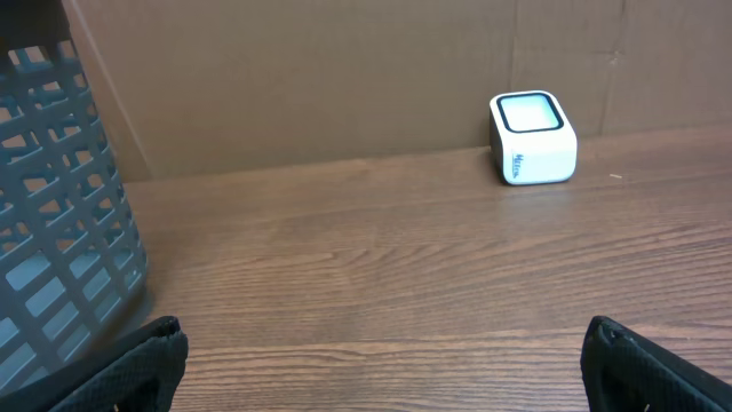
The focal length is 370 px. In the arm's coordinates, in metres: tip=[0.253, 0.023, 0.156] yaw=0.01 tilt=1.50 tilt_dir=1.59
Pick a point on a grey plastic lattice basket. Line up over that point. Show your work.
Grey plastic lattice basket: at (72, 252)
Spot straight below the gripper: below the image
Gap right in the image ≈ -0.227 m
Gap up in the image ≈ 0.150 m
Image right, in the arm's axes = (cos(yaw), sin(yaw)) = (cos(0.01), sin(0.01)) = (1.000, 0.010)
Image up, in the arm's axes = (-sin(yaw), cos(yaw)) = (-0.010, 1.000)
Move = gap right × image right + gap up × image up = -0.227 × (1.000, 0.010) + 0.150 × (-0.010, 1.000) = (-0.229, 0.148) m
Target = tip + move = (0.253, 0.023) + (-0.229, 0.148) = (0.024, 0.171) m
Distance to move = √((-0.229)² + 0.148²) = 0.273 m
Lined up before the move (within 0.02 m)? 0.273 ≥ 0.02, so no
